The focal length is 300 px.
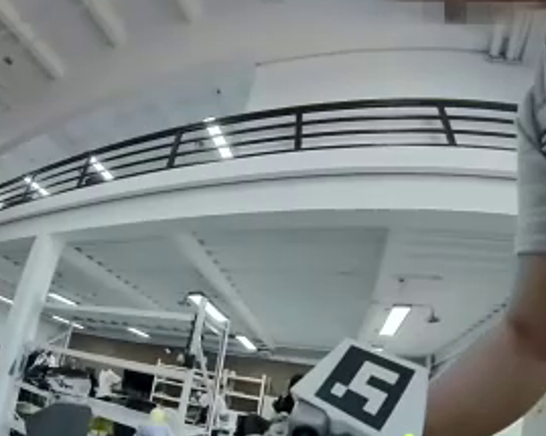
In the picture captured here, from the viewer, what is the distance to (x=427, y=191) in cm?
207.8

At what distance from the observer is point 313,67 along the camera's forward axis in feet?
11.09

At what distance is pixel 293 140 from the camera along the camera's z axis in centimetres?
277.7

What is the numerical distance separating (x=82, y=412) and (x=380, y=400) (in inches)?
76.15

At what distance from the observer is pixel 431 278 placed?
10.229 feet

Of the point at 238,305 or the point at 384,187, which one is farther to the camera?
the point at 238,305

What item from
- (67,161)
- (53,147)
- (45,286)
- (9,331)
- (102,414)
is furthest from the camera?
(53,147)

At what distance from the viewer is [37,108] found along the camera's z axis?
4.03 m

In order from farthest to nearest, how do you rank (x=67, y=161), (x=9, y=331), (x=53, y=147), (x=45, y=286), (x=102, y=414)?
(x=53, y=147)
(x=67, y=161)
(x=45, y=286)
(x=9, y=331)
(x=102, y=414)

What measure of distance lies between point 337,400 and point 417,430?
5.6 centimetres

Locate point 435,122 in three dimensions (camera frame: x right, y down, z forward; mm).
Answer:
(1343, -826, 2586)

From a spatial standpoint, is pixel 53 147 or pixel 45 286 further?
pixel 53 147

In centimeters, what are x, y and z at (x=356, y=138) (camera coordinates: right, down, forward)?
(68.8, -66.2, 266.3)

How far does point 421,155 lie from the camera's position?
7.159 ft

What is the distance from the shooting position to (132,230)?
2616 millimetres

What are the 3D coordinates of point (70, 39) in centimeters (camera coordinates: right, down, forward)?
(-274.8, -285.3, 386.1)

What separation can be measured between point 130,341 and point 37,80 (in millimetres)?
4716

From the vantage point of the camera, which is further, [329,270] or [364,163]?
[329,270]

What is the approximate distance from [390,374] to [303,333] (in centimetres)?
500.8

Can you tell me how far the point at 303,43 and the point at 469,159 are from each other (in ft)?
7.31

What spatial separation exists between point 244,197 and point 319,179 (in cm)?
55.3

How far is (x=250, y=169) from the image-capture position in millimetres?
2400

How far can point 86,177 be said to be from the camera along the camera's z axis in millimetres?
3323
